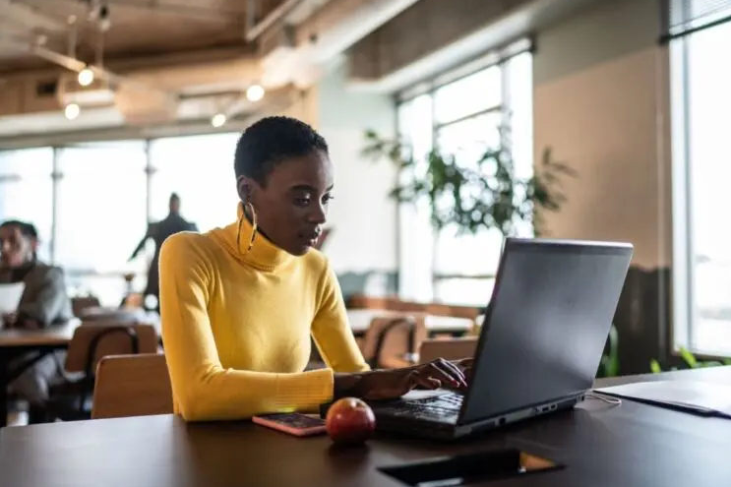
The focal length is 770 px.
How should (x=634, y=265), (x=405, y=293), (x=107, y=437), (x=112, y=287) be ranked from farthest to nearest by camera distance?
(x=112, y=287) → (x=405, y=293) → (x=634, y=265) → (x=107, y=437)

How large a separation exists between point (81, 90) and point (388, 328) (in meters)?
5.93

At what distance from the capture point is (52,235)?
10357mm

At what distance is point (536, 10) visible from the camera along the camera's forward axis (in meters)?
5.66

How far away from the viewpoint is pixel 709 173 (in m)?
4.81

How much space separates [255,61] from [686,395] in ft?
22.5

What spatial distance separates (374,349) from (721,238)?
7.44ft

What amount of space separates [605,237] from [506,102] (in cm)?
198

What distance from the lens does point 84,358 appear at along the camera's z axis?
367 cm

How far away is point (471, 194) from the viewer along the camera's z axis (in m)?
5.57

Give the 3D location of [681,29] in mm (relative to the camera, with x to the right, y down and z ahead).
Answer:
(1963, -1333, 4814)

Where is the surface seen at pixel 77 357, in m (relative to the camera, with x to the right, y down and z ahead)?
(-1.37, 0.54, 3.67)

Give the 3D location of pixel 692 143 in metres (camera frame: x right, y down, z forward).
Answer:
(2.06, -0.63, 4.89)

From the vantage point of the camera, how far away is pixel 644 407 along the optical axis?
1516 millimetres

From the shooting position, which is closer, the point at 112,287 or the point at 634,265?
the point at 634,265

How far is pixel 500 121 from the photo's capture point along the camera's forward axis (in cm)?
684

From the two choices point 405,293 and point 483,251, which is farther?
point 405,293

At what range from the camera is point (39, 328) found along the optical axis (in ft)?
14.0

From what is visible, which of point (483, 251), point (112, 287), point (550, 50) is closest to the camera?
point (550, 50)

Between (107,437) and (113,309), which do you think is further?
(113,309)

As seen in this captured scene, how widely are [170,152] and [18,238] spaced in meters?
5.88

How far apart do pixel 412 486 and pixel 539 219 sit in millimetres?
4915

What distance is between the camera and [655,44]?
4.98 meters
